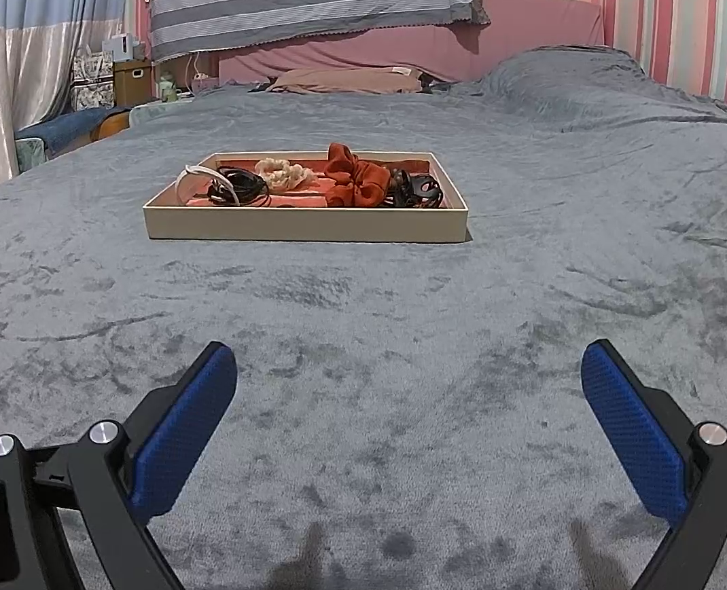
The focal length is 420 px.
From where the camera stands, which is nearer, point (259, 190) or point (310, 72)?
point (259, 190)

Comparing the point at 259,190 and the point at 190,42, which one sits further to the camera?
the point at 190,42

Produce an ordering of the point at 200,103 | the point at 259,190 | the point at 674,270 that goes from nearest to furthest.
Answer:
the point at 674,270, the point at 259,190, the point at 200,103

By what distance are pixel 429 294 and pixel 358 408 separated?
12.3cm

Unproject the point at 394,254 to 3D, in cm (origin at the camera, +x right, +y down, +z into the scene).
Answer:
(2.7, -3.6, 37.2)

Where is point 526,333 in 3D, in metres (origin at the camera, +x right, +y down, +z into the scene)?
(0.109, 0.028, 0.269)

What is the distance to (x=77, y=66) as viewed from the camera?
5.242 ft

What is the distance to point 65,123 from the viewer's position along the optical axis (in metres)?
1.494

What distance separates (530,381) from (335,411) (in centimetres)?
11.4

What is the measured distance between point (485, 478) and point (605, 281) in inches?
8.48

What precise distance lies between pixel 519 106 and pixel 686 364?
1.151 m

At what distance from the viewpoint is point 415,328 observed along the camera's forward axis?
281mm

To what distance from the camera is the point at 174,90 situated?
6.288 ft

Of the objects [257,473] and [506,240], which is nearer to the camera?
[257,473]

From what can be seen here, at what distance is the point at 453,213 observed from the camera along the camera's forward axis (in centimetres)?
38.1

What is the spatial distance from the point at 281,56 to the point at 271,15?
21.9cm

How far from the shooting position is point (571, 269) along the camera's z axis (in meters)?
0.327

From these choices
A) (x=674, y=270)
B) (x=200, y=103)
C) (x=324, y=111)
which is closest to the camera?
(x=674, y=270)

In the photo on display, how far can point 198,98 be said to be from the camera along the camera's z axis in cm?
157.8

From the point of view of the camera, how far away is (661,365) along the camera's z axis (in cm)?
22.9

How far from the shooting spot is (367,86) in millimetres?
1616

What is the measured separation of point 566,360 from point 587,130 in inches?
26.93

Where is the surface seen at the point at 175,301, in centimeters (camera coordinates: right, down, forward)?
(-14.4, 0.9, 30.0)
